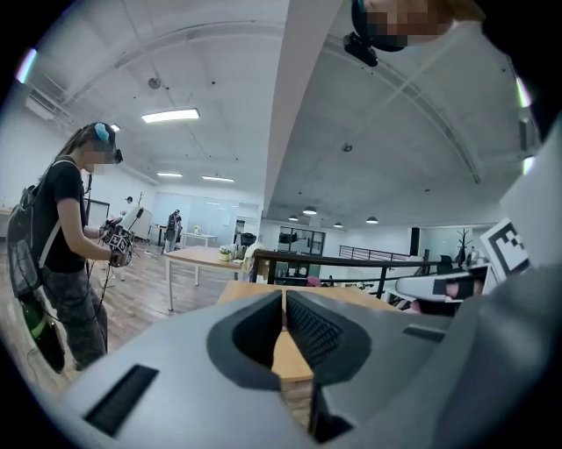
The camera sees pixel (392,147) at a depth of 229.4 cm.
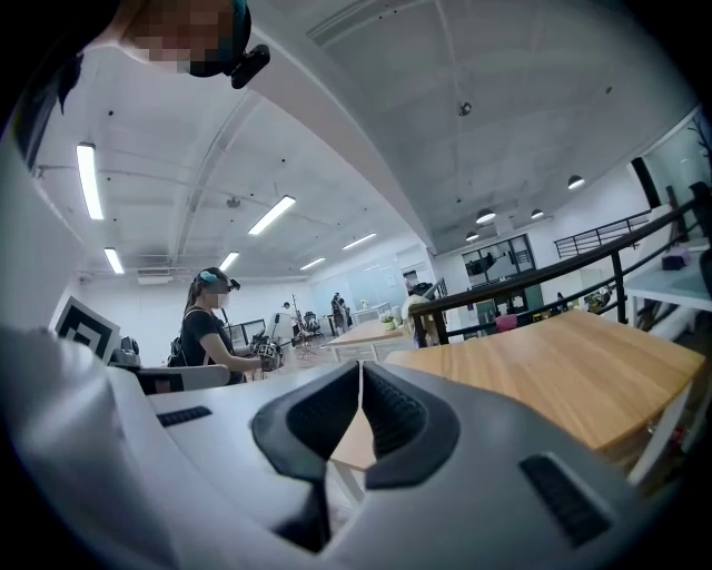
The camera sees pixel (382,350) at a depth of 322.7 cm.
